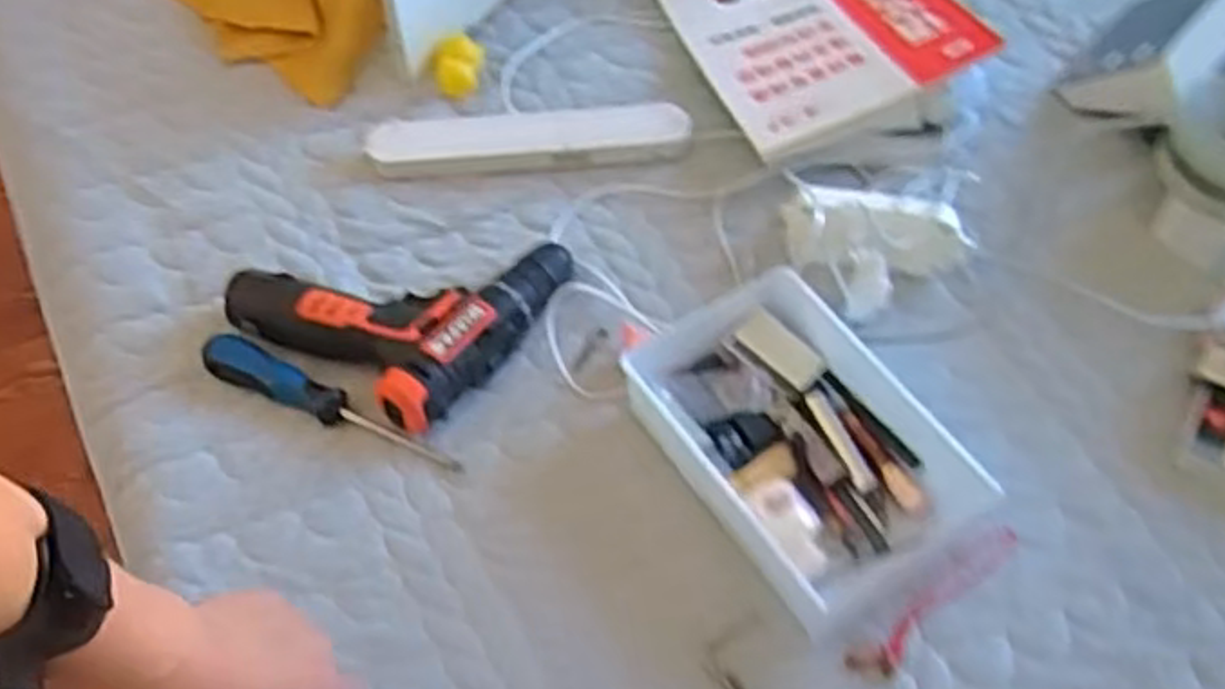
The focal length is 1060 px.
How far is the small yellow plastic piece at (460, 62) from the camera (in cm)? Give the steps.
Edge pixels: (457, 33), (457, 100)
Physical size across the view ≈ 5.6 cm
Apparent size = 100 − 33 = 67 px
Depth = focal length × physical size ÷ apparent size = 1060 × 5.6 ÷ 67 = 88.6 cm
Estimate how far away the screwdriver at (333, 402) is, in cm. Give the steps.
Edge pixels: (204, 343), (460, 472)
Physical size across the view ≈ 20.0 cm
Apparent size = √((460 − 204)² + (472 − 343)²) = 287 px
Depth = focal length × physical size ÷ apparent size = 1060 × 20.0 ÷ 287 = 73.9 cm
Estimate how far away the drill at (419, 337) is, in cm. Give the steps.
Edge pixels: (224, 306), (573, 276)
Physical size across the view ≈ 25.7 cm
Apparent size = √((573 − 224)² + (306 − 276)²) = 350 px
Depth = focal length × physical size ÷ apparent size = 1060 × 25.7 ÷ 350 = 77.8 cm
